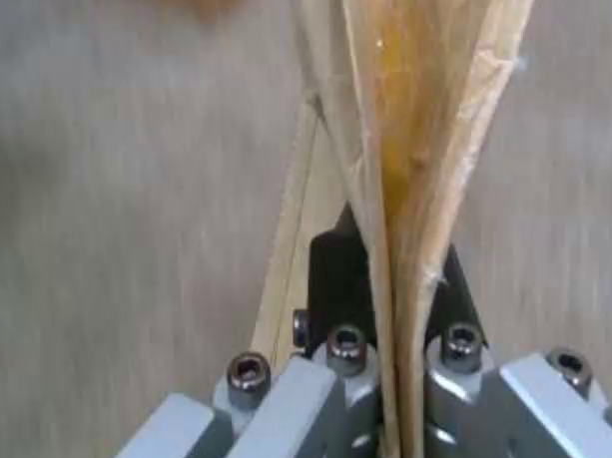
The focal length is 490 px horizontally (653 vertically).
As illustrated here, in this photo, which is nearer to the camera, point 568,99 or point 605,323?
point 605,323

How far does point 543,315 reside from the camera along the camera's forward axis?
31.4 centimetres

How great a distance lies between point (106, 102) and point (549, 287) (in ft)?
1.299

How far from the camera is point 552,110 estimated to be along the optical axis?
1.498 ft

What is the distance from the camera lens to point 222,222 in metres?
0.366

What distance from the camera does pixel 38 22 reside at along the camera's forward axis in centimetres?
54.8

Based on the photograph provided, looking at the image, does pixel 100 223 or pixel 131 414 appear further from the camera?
pixel 100 223

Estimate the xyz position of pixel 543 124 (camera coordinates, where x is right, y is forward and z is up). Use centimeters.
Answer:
(22.3, 44.3, 7.4)

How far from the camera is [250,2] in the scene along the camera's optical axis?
0.569m

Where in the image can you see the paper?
[416,65]

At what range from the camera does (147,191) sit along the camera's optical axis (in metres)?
0.387

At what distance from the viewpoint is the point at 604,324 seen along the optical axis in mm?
310

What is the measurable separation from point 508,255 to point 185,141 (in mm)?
272

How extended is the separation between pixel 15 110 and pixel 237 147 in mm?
209

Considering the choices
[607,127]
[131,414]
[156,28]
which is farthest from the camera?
[156,28]

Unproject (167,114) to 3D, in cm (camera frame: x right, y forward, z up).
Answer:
(-12.6, 44.7, 7.8)

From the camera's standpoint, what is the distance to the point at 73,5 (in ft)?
1.886

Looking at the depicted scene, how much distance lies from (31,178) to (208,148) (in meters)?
0.138
